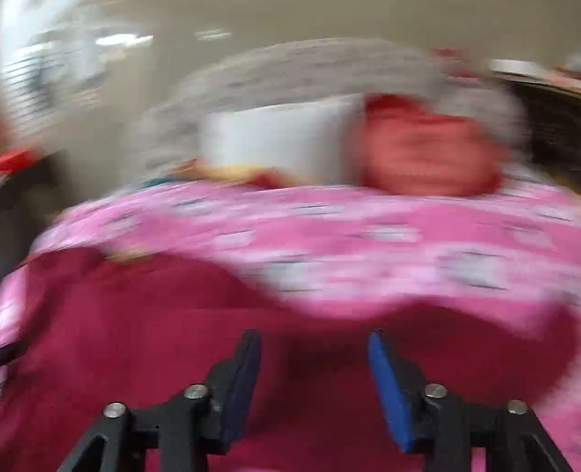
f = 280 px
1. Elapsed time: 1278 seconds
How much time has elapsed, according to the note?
The elapsed time is 1278 seconds.
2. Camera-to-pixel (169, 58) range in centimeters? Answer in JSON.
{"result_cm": 98.4}
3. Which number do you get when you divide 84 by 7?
Twelve
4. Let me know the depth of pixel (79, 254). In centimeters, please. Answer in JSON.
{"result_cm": 28.8}
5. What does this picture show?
A blurry gripper's-eye view shows dark red fabric on a bed with a pink and white patterned cover, with pillows behind it.
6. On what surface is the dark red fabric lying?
It is lying on a bed with a pink and white patterned cover.
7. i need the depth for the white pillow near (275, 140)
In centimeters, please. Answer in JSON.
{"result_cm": 73.4}
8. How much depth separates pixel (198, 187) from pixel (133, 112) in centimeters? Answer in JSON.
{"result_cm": 63.0}
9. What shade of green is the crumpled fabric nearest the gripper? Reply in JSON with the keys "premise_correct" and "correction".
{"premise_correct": false, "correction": "The fabric nearest the gripper is dark red, not green."}
